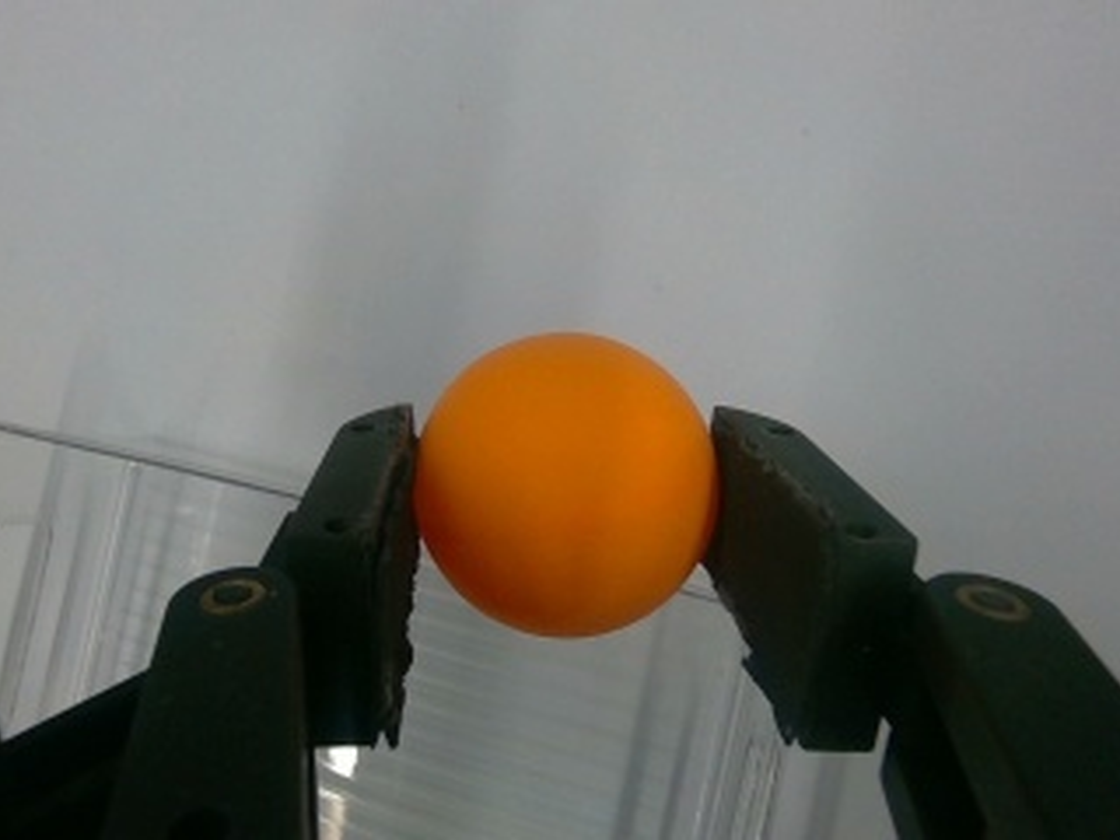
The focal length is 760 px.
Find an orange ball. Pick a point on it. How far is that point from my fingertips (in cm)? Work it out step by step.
Where the fingertips would meet: at (561, 470), depth ~ 11.4 cm
Orange ball: at (565, 481), depth ~ 7.9 cm
Forward = object depth - fingertip depth = 7.9 - 11.4 = -3.5 cm
Right of the fingertips ~ -0.3 cm
Down from the fingertips ~ -0.1 cm
Total distance = sqrt(forward**2 + right**2 + down**2) = sqrt((-3.5)**2 + (-0.3)**2 + (-0.1)**2) = 3.5 cm
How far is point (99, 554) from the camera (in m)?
0.319
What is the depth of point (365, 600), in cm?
6.8
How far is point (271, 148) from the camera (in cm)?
31.2
